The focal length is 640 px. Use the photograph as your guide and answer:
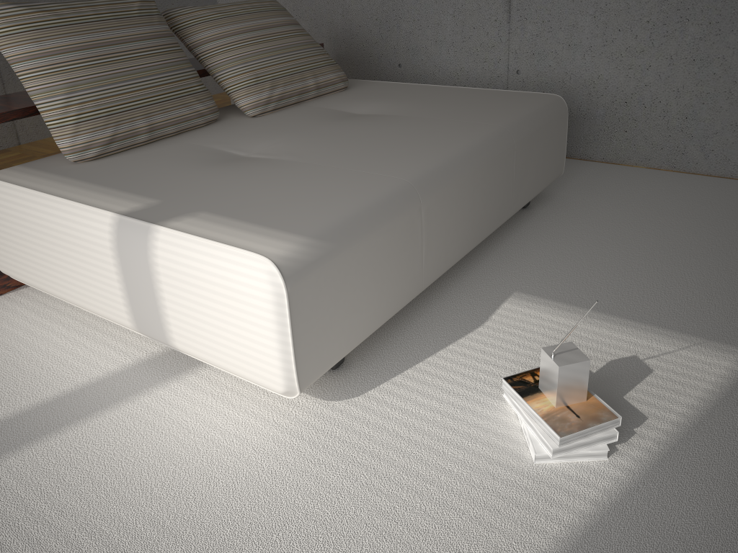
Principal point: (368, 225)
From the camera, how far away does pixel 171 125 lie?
2.75m

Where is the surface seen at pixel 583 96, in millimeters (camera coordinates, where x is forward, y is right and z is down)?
(3730, 1255, -759)

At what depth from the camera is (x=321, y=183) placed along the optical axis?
2103 millimetres

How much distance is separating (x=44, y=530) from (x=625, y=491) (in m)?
1.38

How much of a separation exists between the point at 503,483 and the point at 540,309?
0.85 metres

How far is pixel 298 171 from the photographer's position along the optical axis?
7.37 feet

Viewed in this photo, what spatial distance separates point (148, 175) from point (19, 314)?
2.57 ft

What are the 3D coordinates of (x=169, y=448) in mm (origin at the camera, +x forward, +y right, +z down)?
(1730, -543, 607)

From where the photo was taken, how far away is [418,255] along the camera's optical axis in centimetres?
215

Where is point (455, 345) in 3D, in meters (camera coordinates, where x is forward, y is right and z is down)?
(2.11, 0.29, 0.40)

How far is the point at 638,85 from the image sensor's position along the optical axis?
139 inches

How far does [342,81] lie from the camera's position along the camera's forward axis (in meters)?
3.50

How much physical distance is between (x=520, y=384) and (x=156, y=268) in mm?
1090

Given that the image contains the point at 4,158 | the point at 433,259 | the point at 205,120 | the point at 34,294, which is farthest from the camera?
the point at 4,158

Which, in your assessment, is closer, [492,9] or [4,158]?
[492,9]

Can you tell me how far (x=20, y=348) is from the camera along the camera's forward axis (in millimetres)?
2239

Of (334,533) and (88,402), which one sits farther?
(88,402)

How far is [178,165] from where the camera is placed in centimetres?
239

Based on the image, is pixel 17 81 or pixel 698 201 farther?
pixel 17 81

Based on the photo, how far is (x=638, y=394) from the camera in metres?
1.83

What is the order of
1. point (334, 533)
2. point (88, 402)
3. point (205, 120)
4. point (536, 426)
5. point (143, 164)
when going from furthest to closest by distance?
point (205, 120) → point (143, 164) → point (88, 402) → point (536, 426) → point (334, 533)

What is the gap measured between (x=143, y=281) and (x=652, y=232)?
2.16 meters

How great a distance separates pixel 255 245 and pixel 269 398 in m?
0.52
